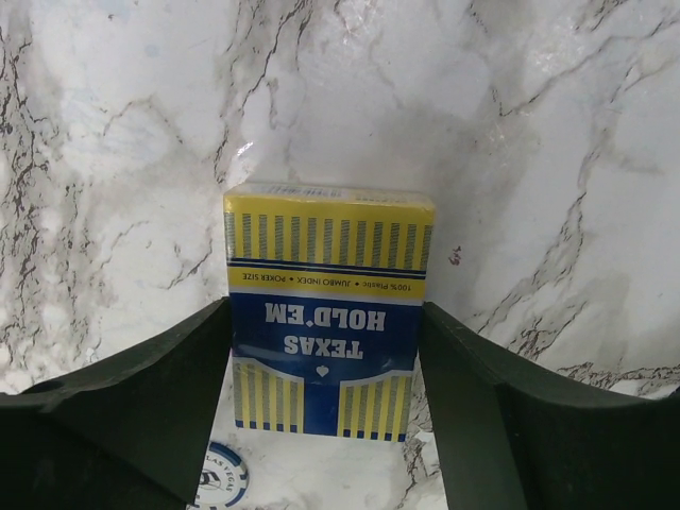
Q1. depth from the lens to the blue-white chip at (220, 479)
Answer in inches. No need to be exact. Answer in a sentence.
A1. That's 4 inches.

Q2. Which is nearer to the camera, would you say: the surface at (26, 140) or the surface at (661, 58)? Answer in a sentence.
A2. The closer one is the surface at (661, 58).

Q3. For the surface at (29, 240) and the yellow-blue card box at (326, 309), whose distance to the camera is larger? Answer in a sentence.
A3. The more distant is the surface at (29, 240).

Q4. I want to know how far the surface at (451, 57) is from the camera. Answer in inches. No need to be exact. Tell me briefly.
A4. Around 5 inches.

